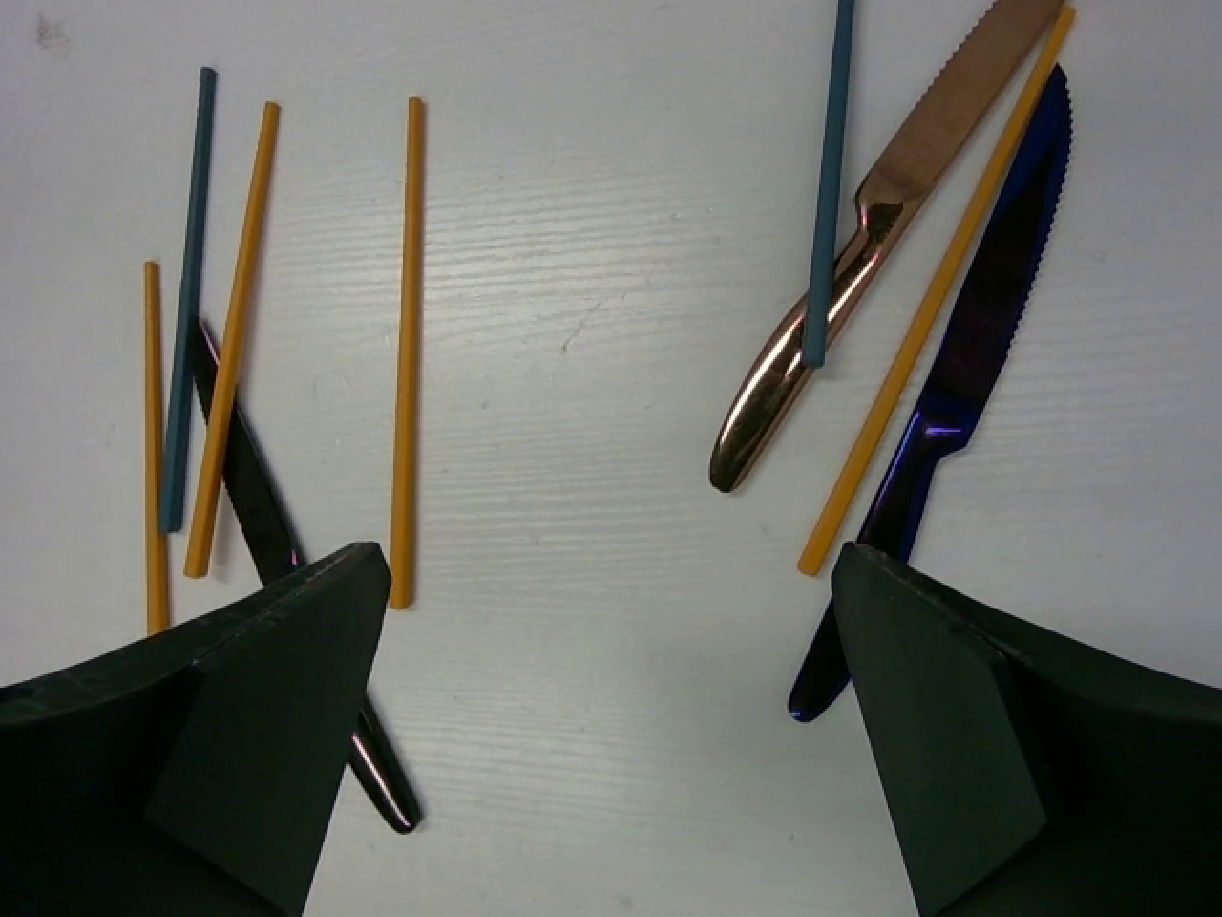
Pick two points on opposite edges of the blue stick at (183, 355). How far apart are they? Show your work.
Real span ~ 18.6 cm
Opposite edges: (169, 532), (208, 67)
Span in the image = sqrt((208 - 169)**2 + (532 - 67)**2) = 467 px
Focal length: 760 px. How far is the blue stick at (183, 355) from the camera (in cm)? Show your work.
Depth = focal length * real span / span in the image = 760 * 18.6 / 467 = 30.3 cm
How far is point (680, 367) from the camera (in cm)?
25.2
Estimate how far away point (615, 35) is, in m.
0.256
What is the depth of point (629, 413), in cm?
25.7
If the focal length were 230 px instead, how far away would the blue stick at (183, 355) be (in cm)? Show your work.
Depth = focal length * real span / span in the image = 230 * 18.6 / 467 = 9.2 cm
